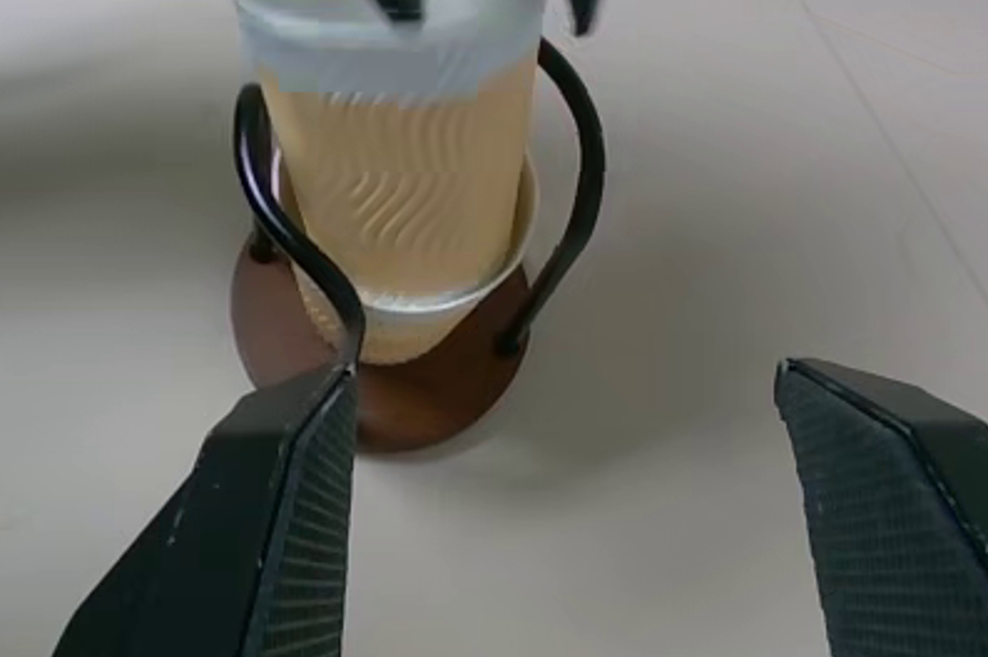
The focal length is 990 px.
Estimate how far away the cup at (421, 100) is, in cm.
23.0
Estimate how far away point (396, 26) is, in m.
0.188
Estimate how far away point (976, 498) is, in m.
0.070
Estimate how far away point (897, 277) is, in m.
0.388
